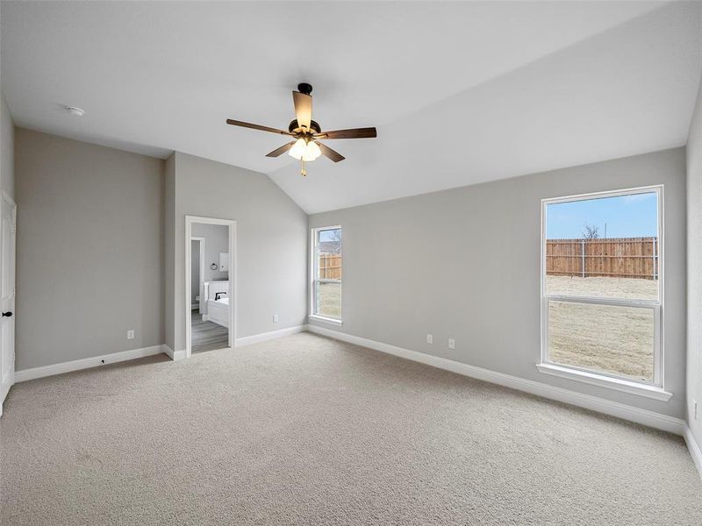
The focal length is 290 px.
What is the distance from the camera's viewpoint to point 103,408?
2.80 metres

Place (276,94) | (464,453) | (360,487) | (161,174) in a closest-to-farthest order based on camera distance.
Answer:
(360,487)
(464,453)
(276,94)
(161,174)

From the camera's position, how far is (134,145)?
12.7 feet

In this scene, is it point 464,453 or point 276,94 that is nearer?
point 464,453

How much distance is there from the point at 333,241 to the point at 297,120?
3297 mm

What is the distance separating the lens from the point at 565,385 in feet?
9.58

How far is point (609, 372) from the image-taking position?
2777mm

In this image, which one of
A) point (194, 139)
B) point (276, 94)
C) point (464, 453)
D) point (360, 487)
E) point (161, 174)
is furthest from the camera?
point (161, 174)

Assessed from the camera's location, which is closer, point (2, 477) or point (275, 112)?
point (2, 477)

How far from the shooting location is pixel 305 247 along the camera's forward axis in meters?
5.81

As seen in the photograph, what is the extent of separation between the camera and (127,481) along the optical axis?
6.13ft

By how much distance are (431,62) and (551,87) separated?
38.8 inches

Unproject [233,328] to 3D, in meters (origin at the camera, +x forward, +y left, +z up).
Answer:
(4.67, 1.90, -1.06)

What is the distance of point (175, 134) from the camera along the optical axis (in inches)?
139

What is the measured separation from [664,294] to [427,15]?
115 inches

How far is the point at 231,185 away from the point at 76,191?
1894mm

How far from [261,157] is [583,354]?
4.69 meters

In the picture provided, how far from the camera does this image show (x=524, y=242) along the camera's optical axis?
322 centimetres

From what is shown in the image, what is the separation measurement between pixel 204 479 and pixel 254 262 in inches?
137

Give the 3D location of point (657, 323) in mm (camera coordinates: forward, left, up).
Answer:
(2516, -2681, -533)

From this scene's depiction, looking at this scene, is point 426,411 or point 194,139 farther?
point 194,139

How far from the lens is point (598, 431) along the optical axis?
7.95 ft

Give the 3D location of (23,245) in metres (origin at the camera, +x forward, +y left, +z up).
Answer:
(3.39, 3.86, 0.20)
